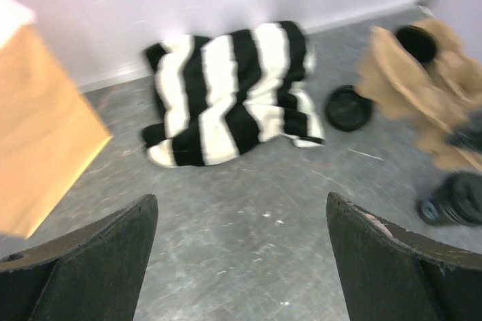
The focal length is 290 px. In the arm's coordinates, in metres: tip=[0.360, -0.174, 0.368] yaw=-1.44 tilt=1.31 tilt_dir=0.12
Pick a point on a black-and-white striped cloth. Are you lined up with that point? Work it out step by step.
Black-and-white striped cloth: pixel (232, 98)
Going straight down, the gripper lands at: (227, 266)
Offset right in the picture ≈ 0.002 m
Offset up in the picture ≈ 0.271 m
Picture right, in the arm's axes = (cos(yaw), sin(yaw)) = (cos(-1.44), sin(-1.44)) = (0.130, -0.991)
Picture up, in the arm's axes = (-sin(yaw), cos(yaw)) = (0.991, 0.130)
Move = offset right × picture right + offset up × picture up = 0.002 × (0.130, -0.991) + 0.271 × (0.991, 0.130) = (0.269, 0.033) m
Target = tip + move = (0.360, -0.174) + (0.269, 0.033) = (0.629, -0.141) m
Distance to move = √(0.269² + 0.033²) = 0.271 m
Lined up (within 0.02 m)? 0.271 ≥ 0.02, so no
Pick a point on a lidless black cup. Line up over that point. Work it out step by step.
Lidless black cup: pixel (464, 202)
Going straight down, the gripper lands at: (227, 266)
Offset right in the picture ≈ 0.350 m
Offset up in the picture ≈ 0.081 m
Picture right, in the arm's axes = (cos(yaw), sin(yaw)) = (cos(-1.44), sin(-1.44)) = (0.130, -0.991)
Picture up, in the arm's axes = (-sin(yaw), cos(yaw)) = (0.991, 0.130)
Move = offset right × picture right + offset up × picture up = 0.350 × (0.130, -0.991) + 0.081 × (0.991, 0.130) = (0.126, -0.336) m
Target = tip + move = (0.360, -0.174) + (0.126, -0.336) = (0.486, -0.510) m
Distance to move = √(0.126² + (-0.336)²) = 0.359 m
Already lined up (within 0.02 m)? 0.359 ≥ 0.02, so no
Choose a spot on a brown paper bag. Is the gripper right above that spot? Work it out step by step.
Brown paper bag: pixel (31, 135)
Going straight down, the gripper lands at: (227, 266)
Offset right in the picture ≈ -0.257 m
Offset up in the picture ≈ 0.145 m
Picture right, in the arm's axes = (cos(yaw), sin(yaw)) = (cos(-1.44), sin(-1.44)) = (0.130, -0.991)
Picture up, in the arm's axes = (-sin(yaw), cos(yaw)) = (0.991, 0.130)
Move = offset right × picture right + offset up × picture up = -0.257 × (0.130, -0.991) + 0.145 × (0.991, 0.130) = (0.110, 0.274) m
Target = tip + move = (0.360, -0.174) + (0.110, 0.274) = (0.470, 0.100) m
Distance to move = √(0.110² + 0.274²) = 0.295 m
Lined up (within 0.02 m)? 0.295 ≥ 0.02, so no
